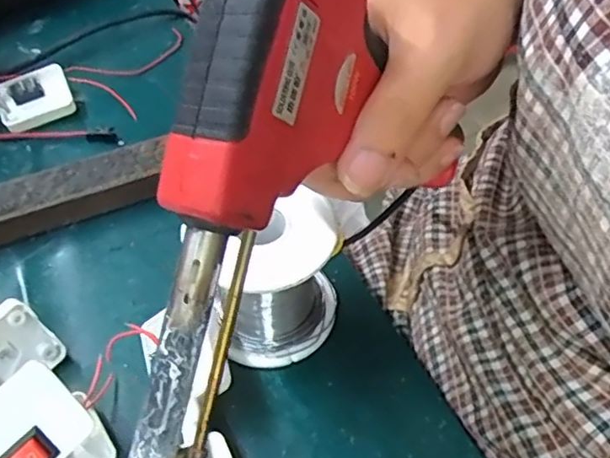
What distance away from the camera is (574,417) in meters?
0.251

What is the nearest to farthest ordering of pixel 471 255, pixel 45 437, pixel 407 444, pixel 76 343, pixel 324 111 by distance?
1. pixel 324 111
2. pixel 45 437
3. pixel 407 444
4. pixel 76 343
5. pixel 471 255

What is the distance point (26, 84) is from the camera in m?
0.393

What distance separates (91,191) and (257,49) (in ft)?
0.674

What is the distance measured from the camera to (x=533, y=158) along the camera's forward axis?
0.219 m

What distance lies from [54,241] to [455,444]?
235 mm

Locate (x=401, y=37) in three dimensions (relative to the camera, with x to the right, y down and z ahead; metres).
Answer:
(0.032, -0.064, 0.203)

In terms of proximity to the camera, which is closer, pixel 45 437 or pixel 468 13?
pixel 468 13

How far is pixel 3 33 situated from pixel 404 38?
39.1 cm

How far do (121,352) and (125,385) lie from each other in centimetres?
1.5

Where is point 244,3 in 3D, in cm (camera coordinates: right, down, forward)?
(-1.6, -6.0, 15.8)

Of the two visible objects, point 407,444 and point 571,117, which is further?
point 407,444

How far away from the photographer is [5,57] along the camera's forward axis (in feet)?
1.501

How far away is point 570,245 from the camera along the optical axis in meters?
0.218

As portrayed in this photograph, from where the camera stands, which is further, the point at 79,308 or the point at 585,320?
the point at 79,308

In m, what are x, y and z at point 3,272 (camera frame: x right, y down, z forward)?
(-0.164, 0.024, 0.317)

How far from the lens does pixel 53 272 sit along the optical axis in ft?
1.040

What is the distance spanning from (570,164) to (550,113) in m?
0.019

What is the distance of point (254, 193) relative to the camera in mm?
166

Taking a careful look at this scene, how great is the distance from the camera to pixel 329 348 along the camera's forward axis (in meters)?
0.289

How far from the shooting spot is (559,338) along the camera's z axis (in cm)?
25.9

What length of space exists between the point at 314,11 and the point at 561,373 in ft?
0.628

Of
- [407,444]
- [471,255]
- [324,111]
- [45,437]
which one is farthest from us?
[471,255]
